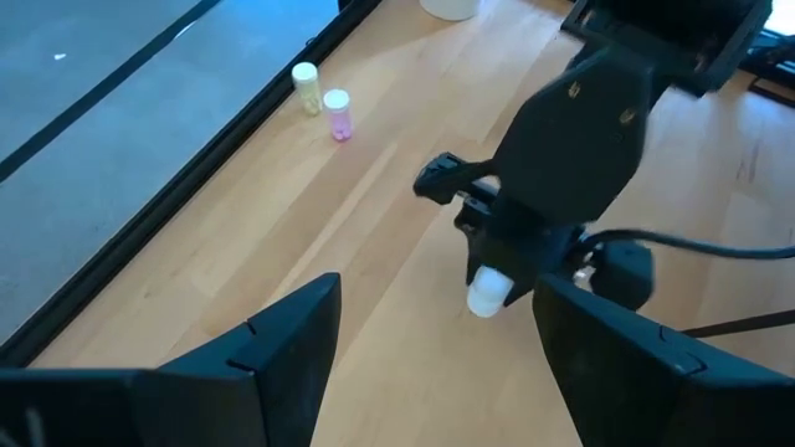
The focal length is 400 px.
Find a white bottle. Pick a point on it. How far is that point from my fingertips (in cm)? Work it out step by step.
Where the fingertips would meet: pixel (438, 297), depth ≈ 11.0 cm
White bottle: pixel (490, 287), depth ≈ 33.9 cm
Forward = object depth - fingertip depth = 33.9 - 11.0 = 22.9 cm
Right of the fingertips ≈ 6.5 cm
Down from the fingertips ≈ 3.2 cm
Straight-line distance = √(forward² + right² + down²) = √(22.9² + 6.5² + 3.2²) = 24.0 cm
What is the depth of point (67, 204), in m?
1.401
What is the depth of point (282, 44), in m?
1.748
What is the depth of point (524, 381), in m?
0.376
